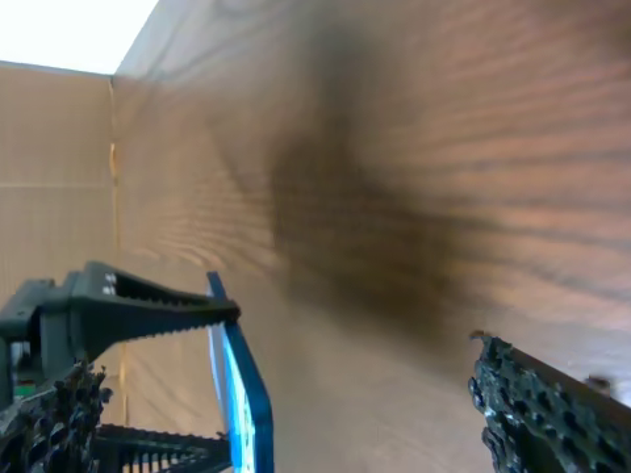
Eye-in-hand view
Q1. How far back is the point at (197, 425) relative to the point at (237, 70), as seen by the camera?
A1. 12.5 centimeters.

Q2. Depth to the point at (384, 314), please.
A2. 24.2 centimeters.

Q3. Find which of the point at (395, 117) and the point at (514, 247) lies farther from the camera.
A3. The point at (395, 117).

